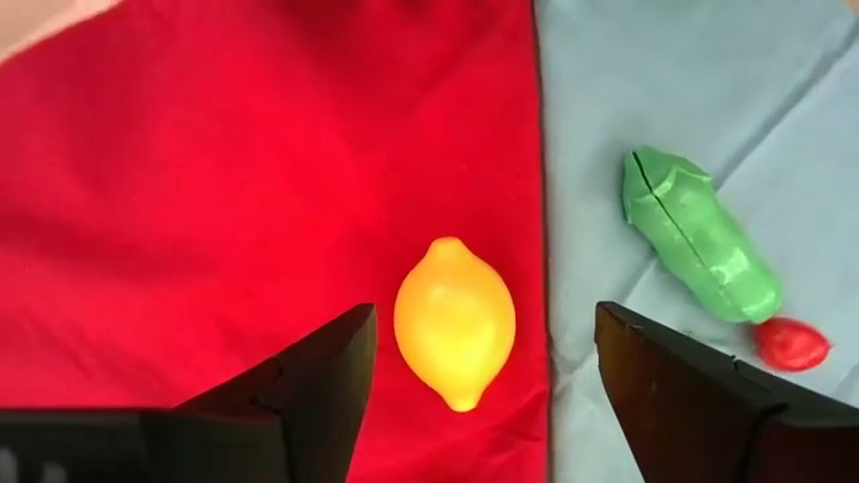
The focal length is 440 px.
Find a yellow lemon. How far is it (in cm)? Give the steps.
Location: (454, 322)
Edges: (402, 283), (505, 363)
Apparent span = sqrt((505 - 402)**2 + (363 - 283)**2) = 130 px
Physical span ~ 4.4 cm
Distance from the camera = focal length * physical span / apparent span = 440 * 4.4 / 130 = 14.9 cm
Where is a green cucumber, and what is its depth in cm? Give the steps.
Location: (698, 235)
Edges: (629, 153), (768, 317)
Apparent span = sqrt((768 - 629)**2 + (317 - 153)**2) = 215 px
Physical span ~ 8.6 cm
Distance from the camera = focal length * physical span / apparent span = 440 * 8.6 / 215 = 17.6 cm
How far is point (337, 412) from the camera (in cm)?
7.5
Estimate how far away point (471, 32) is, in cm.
17.9
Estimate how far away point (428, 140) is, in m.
0.175
